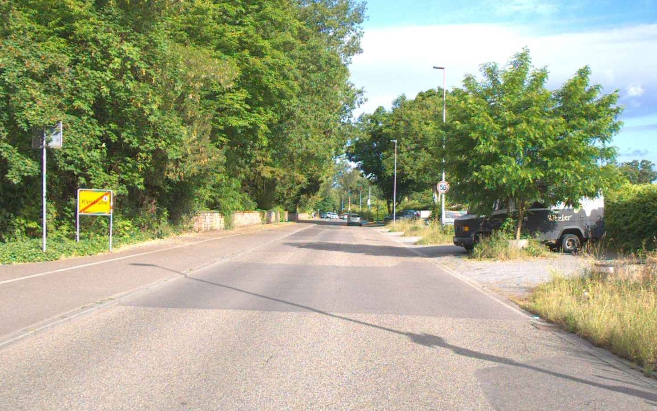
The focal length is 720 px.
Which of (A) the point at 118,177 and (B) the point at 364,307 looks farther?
(A) the point at 118,177

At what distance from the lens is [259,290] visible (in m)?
13.0

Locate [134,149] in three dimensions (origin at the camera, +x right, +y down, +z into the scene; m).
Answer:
(-7.39, -2.01, 27.51)

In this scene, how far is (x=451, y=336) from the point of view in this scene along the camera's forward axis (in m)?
8.72

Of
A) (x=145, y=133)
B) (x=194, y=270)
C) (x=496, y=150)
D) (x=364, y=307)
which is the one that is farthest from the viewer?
(x=145, y=133)

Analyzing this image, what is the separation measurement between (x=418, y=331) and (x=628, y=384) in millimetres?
3051

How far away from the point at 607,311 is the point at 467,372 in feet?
12.3

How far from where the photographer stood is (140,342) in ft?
26.4

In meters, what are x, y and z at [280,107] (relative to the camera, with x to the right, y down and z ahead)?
(-2.84, -5.45, 42.48)

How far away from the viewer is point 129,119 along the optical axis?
2734 cm

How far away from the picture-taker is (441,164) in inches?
931

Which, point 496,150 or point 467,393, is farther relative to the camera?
point 496,150

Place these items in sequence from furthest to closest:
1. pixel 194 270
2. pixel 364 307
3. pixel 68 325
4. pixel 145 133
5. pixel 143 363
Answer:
pixel 145 133, pixel 194 270, pixel 364 307, pixel 68 325, pixel 143 363

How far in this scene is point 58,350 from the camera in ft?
24.8

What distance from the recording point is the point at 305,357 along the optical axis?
7.31 metres

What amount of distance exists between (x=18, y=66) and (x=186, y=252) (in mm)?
7002

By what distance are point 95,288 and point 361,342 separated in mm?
5828

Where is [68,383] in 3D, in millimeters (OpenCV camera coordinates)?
(-2247, 1465, 6208)

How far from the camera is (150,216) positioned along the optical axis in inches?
1158

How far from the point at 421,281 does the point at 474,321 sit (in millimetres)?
5517

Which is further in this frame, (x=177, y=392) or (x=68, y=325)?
(x=68, y=325)

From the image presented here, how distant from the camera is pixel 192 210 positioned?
1577 inches

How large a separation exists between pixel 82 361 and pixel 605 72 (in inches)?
771
